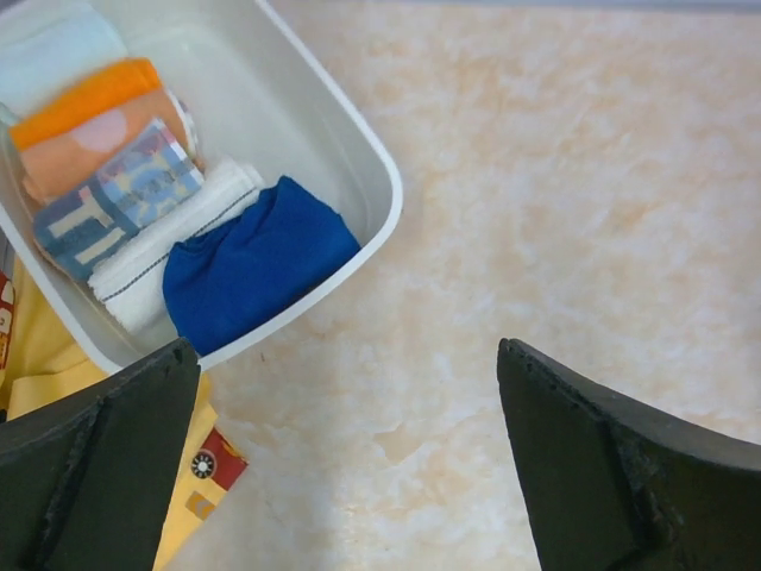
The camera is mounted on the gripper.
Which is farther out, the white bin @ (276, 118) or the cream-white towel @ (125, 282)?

I'd go with the white bin.

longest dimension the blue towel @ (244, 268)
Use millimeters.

It's 149 mm long.

